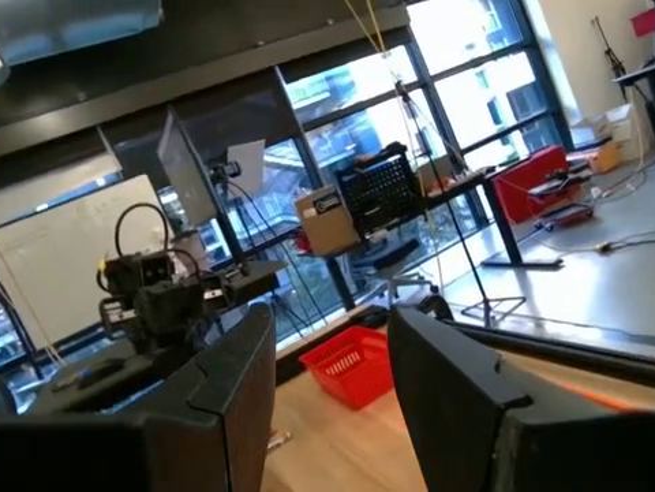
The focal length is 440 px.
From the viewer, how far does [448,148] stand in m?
4.561

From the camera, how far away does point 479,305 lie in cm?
298.8

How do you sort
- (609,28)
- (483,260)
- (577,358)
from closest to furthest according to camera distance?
(577,358)
(483,260)
(609,28)

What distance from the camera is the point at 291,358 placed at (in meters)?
0.849

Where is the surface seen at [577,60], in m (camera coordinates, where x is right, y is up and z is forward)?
(2.722, 2.019, 4.981)

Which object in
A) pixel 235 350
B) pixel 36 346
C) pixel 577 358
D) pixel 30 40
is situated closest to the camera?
pixel 235 350

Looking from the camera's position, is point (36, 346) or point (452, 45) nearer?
point (36, 346)

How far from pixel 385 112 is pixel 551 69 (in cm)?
207.5

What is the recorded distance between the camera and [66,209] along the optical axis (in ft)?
10.051

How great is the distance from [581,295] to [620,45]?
3.965 m

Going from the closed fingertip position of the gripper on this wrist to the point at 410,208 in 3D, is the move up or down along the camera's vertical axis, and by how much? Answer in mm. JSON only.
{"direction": "up", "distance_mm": 240}

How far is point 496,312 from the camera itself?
112.86 inches

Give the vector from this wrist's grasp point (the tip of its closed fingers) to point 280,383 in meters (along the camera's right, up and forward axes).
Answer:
(-0.088, -0.227, 0.678)

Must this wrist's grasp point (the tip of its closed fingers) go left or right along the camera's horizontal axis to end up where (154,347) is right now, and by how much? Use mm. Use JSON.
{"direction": "left", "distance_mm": 283}

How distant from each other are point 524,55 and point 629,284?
11.300ft

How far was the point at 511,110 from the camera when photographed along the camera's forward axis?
4.966 metres

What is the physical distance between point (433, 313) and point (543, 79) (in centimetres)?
525.1

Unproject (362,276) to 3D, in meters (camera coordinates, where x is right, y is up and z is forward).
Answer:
(0.284, -0.257, 3.731)

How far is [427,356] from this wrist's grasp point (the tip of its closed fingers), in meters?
0.031

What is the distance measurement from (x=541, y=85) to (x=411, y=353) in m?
5.833

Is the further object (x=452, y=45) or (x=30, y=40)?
(x=452, y=45)

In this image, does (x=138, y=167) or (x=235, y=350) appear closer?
(x=235, y=350)

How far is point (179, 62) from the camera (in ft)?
11.658

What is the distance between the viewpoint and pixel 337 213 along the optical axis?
2593 millimetres

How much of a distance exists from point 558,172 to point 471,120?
1.114 m

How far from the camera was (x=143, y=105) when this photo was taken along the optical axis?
3.439m

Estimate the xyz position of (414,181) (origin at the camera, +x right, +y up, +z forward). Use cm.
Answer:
(50.6, 38.3, 265.2)
